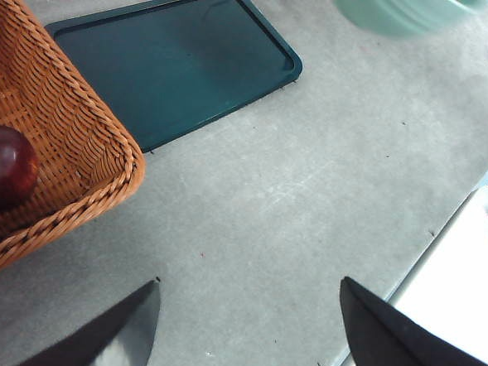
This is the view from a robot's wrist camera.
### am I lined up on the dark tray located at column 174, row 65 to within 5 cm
No

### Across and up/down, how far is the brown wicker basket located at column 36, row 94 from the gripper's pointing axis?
In the gripper's own frame, pointing the fingers straight at the brown wicker basket located at column 36, row 94 calls for a shift of 18.0 cm to the left and 4.2 cm up.

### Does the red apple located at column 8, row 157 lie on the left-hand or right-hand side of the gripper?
The red apple located at column 8, row 157? left.

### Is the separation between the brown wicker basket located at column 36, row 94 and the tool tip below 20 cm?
No

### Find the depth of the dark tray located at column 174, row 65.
The dark tray located at column 174, row 65 sits about 41.4 cm away.

